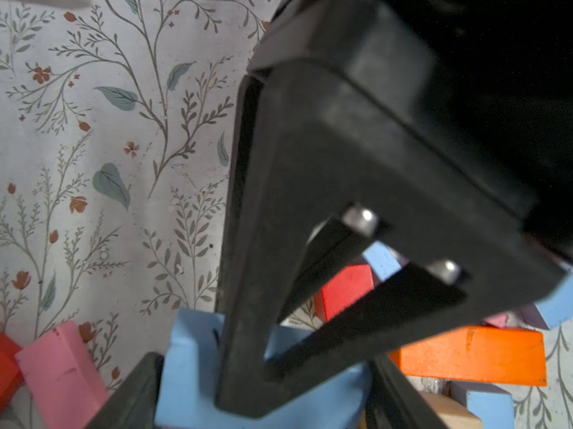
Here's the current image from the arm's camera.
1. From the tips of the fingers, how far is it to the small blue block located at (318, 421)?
around 0.8 inches
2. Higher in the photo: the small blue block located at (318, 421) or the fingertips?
the fingertips
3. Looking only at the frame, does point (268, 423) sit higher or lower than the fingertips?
lower
